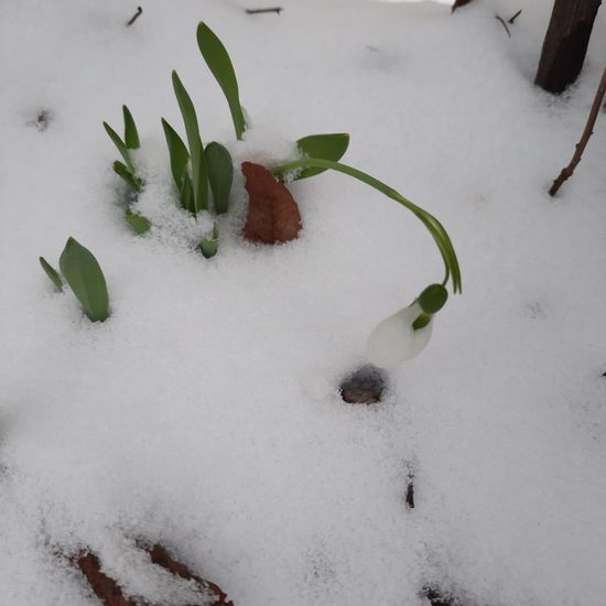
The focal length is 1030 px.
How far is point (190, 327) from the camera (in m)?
0.390
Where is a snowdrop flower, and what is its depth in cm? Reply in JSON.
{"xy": [406, 329], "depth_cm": 33.7}
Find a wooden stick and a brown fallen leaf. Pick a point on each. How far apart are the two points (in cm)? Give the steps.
Wooden stick: at (264, 10), depth ≈ 47.1 cm
Brown fallen leaf: at (269, 207), depth ≈ 39.5 cm
Offset in the image plane ≈ 9.8 cm
Depth offset = 47.1 - 39.5 = 7.6 cm
Distance = √(offset in the image plane² + depth offset²) = √(9.8² + 7.6²) = 12.4 cm
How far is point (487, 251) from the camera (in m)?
0.415
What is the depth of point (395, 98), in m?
0.452
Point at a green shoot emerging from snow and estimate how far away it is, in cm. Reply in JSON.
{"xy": [222, 74], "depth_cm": 37.9}
